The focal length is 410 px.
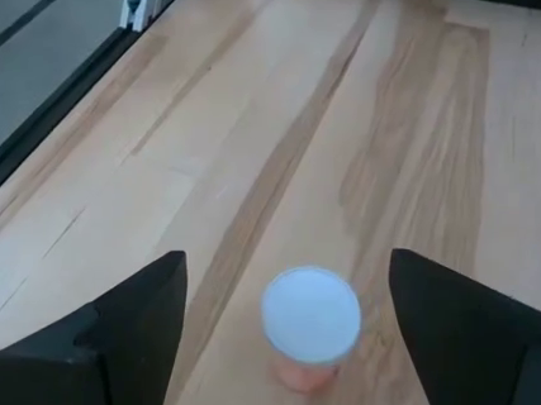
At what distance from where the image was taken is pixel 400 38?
266 mm

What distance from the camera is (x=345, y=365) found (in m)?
0.159

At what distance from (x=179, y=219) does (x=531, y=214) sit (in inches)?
6.37

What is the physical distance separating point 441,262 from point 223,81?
15.8 centimetres

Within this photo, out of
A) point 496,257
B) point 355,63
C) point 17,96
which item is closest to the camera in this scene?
point 496,257

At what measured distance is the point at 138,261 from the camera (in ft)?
0.604

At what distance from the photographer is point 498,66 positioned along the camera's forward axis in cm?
24.8

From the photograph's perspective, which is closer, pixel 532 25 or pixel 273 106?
pixel 273 106

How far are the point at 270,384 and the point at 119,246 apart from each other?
0.092 metres

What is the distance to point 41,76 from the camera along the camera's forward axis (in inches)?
52.91

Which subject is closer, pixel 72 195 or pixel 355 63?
pixel 72 195

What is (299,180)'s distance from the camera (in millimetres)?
207

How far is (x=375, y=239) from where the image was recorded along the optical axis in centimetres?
18.8

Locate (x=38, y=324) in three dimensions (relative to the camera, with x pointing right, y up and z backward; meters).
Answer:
(-0.100, -0.053, -0.168)

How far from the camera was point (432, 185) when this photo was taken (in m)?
0.203

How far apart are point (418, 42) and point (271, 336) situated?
228 millimetres

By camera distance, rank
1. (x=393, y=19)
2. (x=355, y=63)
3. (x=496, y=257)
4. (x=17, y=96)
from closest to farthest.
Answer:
(x=496, y=257)
(x=355, y=63)
(x=393, y=19)
(x=17, y=96)

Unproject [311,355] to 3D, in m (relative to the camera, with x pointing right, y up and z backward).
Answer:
(0.010, -0.038, -0.103)

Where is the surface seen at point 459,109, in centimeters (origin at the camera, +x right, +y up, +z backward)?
(10.2, 5.1, -23.0)

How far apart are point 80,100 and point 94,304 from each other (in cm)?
20.7

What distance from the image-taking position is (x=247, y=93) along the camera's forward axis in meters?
0.243

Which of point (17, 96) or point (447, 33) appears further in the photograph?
point (17, 96)

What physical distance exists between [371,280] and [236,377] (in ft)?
0.225
